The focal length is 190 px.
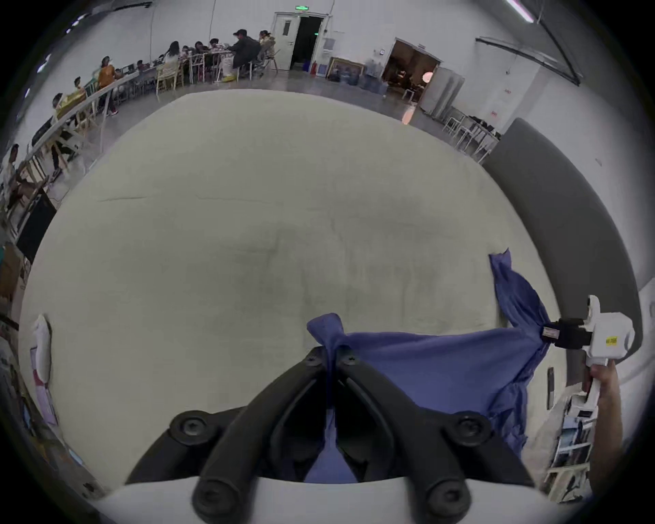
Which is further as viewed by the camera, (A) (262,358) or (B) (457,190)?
(B) (457,190)

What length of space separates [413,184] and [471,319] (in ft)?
1.25

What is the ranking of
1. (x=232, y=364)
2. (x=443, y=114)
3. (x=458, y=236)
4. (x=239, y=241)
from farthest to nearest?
(x=443, y=114) > (x=458, y=236) > (x=239, y=241) > (x=232, y=364)

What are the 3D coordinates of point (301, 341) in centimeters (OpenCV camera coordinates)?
(-3.3, 9.8, 22.7)

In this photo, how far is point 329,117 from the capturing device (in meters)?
0.61

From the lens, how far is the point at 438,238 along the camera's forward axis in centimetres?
39.2

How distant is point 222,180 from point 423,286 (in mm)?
427

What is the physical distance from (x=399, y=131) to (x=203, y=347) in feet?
3.37

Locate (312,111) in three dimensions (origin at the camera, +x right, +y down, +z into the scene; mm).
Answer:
(-61, -603, 620)

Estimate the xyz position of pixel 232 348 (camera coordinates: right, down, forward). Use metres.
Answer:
(-0.115, 0.104, 0.201)

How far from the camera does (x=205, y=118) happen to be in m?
0.46

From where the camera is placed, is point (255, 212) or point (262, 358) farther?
point (255, 212)

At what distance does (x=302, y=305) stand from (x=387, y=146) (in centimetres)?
62.0

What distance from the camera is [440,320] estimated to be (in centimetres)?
28.9

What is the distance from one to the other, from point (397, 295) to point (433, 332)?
89mm

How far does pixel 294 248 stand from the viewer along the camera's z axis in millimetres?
289

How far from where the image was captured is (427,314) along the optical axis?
29.0 cm

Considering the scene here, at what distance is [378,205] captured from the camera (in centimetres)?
39.0

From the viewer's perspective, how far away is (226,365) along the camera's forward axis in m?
0.19

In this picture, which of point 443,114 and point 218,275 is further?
point 443,114

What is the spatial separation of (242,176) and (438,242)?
1.438 feet

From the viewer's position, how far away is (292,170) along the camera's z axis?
0.39m

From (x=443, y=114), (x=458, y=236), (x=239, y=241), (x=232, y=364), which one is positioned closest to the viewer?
(x=232, y=364)
